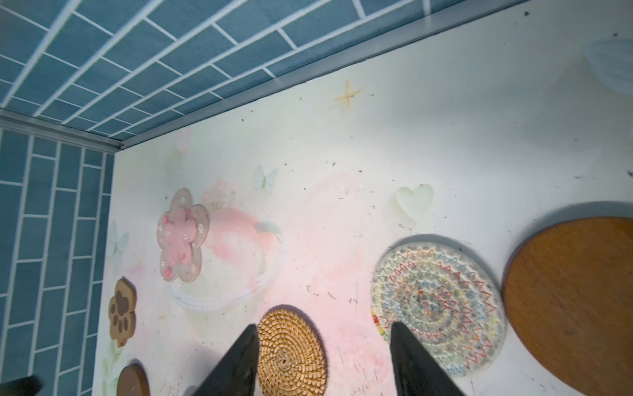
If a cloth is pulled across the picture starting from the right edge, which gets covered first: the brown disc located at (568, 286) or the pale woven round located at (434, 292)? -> The brown disc.
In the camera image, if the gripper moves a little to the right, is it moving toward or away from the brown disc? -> Toward.
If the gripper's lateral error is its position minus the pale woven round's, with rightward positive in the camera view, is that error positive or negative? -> Negative.
